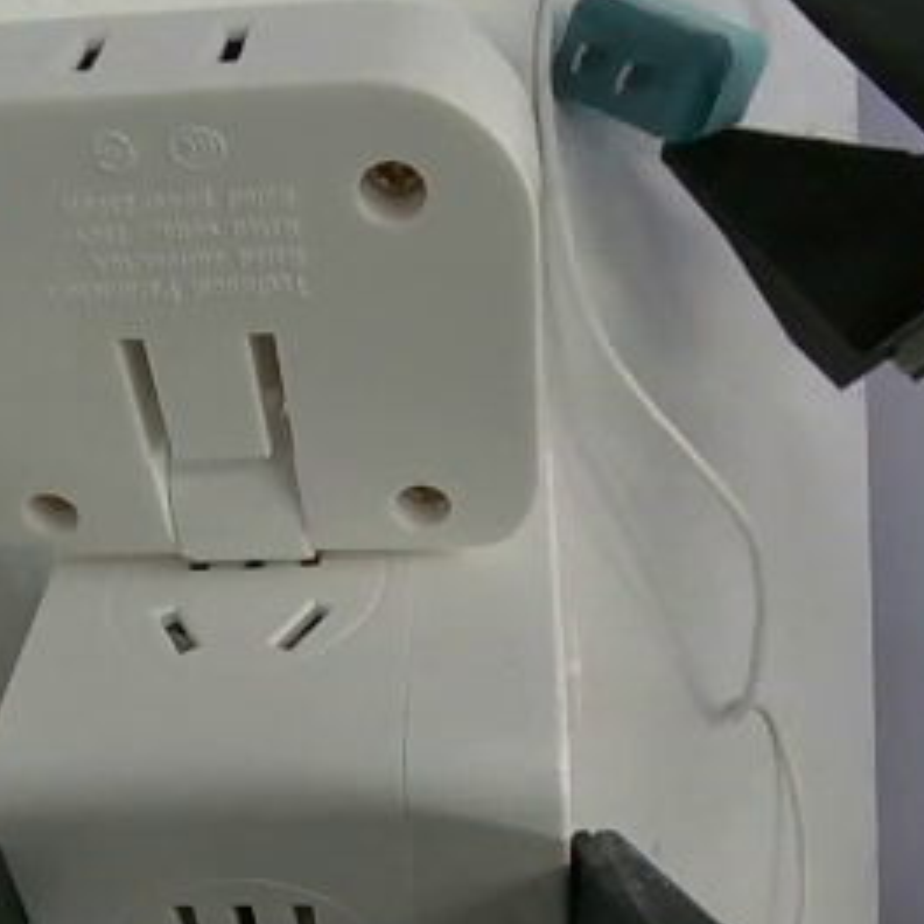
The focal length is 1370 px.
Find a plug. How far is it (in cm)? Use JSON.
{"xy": [642, 57], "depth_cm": 35.1}
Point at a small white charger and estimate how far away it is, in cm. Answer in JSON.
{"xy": [190, 274], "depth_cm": 11.8}
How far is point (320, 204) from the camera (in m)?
0.114
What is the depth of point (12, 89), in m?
0.109
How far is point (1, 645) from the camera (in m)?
0.189
